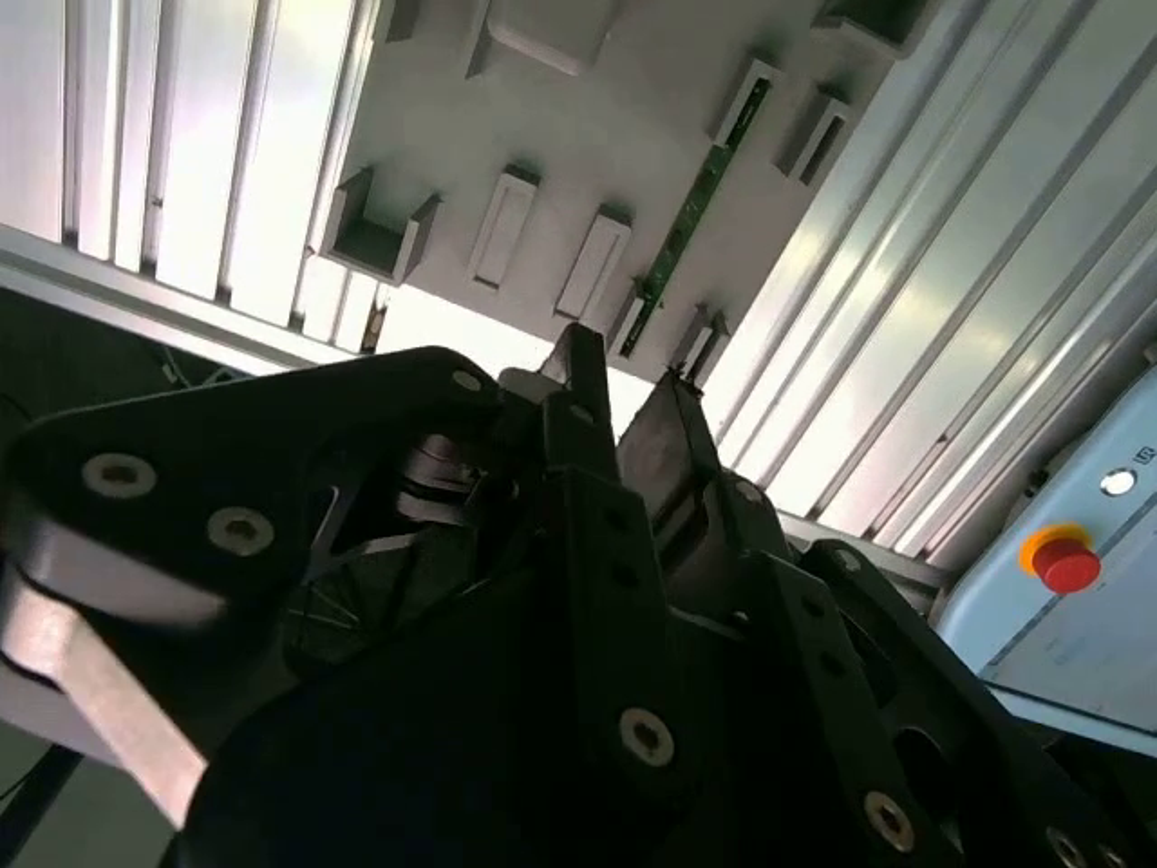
Determine the physical width of the red button. Answer in centimeters. Answer in a sentence.
=> The true width of the red button is 3.0 centimetres.
